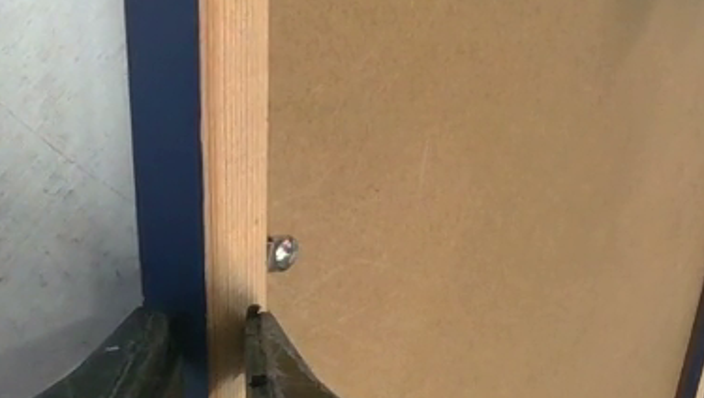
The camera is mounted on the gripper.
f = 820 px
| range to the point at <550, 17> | 224 mm |
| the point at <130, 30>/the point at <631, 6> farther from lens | the point at <631, 6> |
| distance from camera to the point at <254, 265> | 145 mm |
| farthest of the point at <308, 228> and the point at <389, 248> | the point at <389, 248> |
